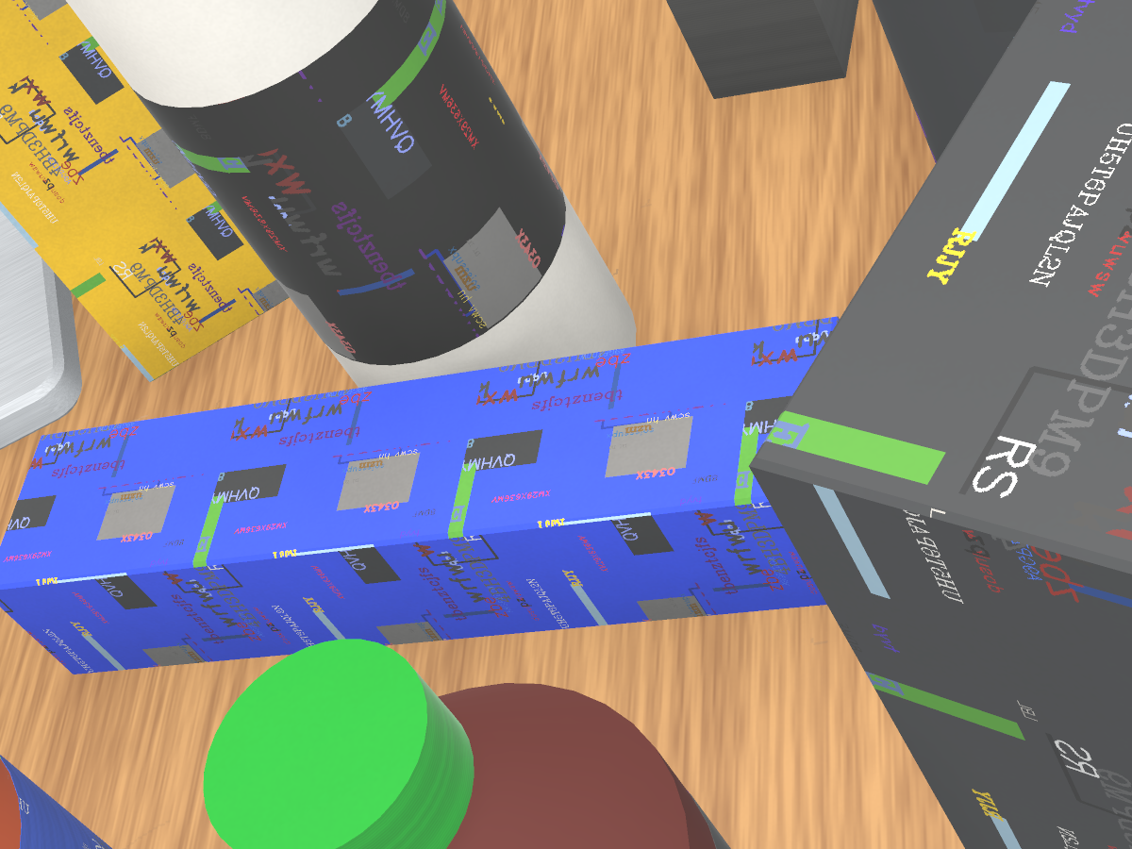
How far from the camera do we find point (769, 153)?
0.48 metres

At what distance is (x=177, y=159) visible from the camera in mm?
483

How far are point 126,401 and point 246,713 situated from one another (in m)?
0.28

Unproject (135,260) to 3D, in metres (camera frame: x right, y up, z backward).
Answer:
(-0.102, 0.039, -0.496)

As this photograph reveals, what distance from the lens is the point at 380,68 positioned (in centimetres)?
37.8

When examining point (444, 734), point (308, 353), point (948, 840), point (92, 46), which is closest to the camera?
point (444, 734)

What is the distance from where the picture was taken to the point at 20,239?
56.1 cm

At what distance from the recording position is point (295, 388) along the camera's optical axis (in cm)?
49.8

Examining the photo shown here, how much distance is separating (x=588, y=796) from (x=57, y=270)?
0.882 feet

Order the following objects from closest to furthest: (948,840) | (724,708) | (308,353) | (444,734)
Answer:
(444,734), (948,840), (724,708), (308,353)

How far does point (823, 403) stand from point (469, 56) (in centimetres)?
20.0

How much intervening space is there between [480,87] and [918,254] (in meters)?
0.19

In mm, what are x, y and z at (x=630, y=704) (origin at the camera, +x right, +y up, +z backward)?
(12, -54, -403)

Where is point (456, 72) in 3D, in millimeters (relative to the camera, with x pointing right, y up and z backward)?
(-21, 66, -395)

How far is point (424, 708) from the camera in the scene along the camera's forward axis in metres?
0.25

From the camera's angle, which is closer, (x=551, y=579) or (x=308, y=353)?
(x=551, y=579)

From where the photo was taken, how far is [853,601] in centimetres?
23.2

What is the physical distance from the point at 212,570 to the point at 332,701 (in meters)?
0.17

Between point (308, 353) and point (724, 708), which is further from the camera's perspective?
point (308, 353)

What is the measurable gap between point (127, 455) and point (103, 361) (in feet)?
0.29

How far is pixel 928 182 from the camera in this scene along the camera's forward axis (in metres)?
0.23

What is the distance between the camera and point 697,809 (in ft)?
0.93
